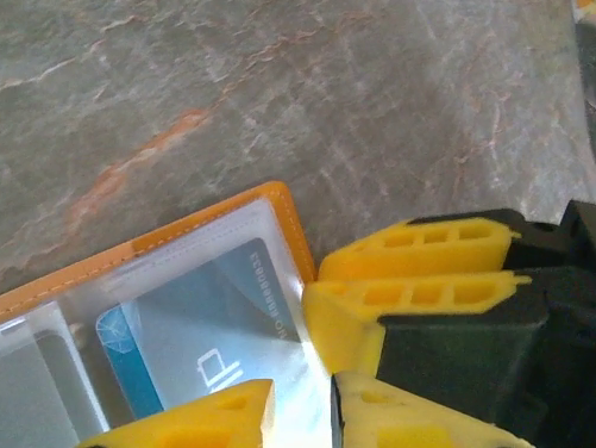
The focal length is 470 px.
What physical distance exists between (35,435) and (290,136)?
0.382ft

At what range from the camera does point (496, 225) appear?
14.9 cm

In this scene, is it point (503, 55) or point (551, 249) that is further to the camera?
point (503, 55)

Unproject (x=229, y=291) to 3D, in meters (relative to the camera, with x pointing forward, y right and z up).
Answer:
(0.133, -0.020, -0.019)

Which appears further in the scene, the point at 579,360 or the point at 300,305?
the point at 300,305

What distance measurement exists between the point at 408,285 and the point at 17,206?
102 millimetres

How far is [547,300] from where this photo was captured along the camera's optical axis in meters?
0.111

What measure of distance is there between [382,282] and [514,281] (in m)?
0.036

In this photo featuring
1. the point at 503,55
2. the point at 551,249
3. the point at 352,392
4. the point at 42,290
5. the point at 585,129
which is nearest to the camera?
the point at 352,392

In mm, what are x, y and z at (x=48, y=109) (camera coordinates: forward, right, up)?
(114, -61, 28)

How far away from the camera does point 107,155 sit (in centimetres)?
12.2

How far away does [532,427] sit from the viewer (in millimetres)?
118

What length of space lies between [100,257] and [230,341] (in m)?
0.041

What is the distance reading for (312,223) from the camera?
0.170 m

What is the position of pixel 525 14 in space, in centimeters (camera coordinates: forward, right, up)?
(35.2, 17.2, 15.8)

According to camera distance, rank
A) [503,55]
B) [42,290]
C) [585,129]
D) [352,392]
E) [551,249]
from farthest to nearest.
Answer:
[585,129] → [503,55] → [551,249] → [42,290] → [352,392]

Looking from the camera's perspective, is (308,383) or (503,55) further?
(503,55)

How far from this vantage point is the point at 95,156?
12.0cm

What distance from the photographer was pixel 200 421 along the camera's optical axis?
0.072 meters

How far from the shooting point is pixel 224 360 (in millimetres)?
128

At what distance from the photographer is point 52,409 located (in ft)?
0.345

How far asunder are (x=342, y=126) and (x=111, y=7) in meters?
0.094

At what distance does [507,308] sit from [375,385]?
1.86 inches
